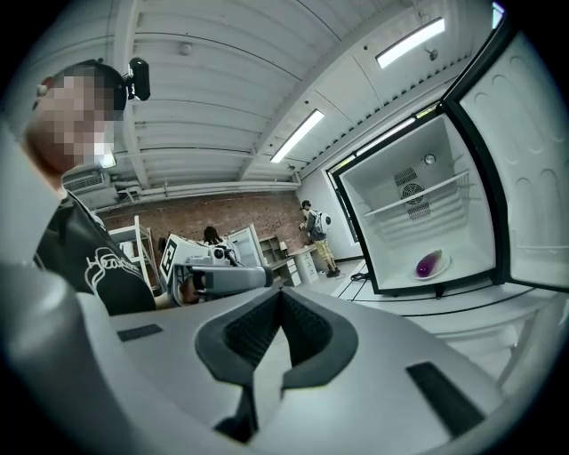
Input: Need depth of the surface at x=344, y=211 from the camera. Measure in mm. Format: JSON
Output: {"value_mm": 3411}
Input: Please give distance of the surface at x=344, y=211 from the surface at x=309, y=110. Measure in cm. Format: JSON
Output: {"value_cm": 250.8}
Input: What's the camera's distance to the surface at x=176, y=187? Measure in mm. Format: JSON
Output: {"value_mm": 2087}
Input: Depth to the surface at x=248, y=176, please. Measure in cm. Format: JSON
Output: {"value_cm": 321.1}
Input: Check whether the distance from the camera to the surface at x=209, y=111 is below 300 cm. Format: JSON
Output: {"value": true}
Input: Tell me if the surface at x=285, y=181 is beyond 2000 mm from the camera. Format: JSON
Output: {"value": true}
